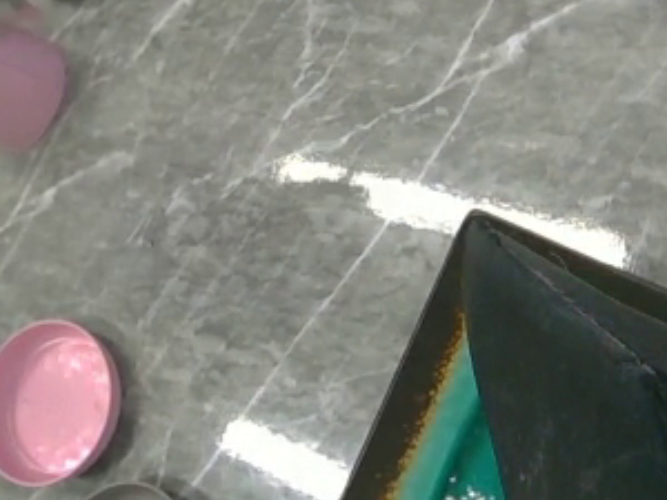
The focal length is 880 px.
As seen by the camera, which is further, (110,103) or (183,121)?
(110,103)

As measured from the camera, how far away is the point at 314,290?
547 mm

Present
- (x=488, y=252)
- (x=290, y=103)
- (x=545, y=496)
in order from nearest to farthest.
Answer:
1. (x=545, y=496)
2. (x=488, y=252)
3. (x=290, y=103)

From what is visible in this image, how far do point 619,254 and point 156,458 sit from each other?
31.9 cm

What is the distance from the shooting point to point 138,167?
638mm

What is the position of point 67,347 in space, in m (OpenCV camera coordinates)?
(-0.193, 0.071, 0.629)

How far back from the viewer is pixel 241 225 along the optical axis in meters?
0.582

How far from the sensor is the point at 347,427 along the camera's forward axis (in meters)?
0.522

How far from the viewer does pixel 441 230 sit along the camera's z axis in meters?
0.512

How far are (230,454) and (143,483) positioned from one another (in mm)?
62

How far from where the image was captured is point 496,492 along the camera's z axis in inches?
18.29

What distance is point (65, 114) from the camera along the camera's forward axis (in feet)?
2.257

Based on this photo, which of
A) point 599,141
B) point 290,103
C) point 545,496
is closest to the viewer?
point 545,496

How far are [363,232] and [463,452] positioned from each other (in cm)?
13.8

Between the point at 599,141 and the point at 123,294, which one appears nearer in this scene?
the point at 599,141

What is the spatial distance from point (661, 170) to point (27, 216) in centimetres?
47.5

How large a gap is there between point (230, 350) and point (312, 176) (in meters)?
0.123

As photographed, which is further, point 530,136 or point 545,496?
point 530,136

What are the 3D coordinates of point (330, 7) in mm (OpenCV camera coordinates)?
(-2, -162, 573)

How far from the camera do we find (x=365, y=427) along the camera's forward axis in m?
0.516

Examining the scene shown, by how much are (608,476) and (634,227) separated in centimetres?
38.5

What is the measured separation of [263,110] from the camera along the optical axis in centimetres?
58.7

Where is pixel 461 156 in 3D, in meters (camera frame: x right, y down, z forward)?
(0.073, -0.055, 0.511)
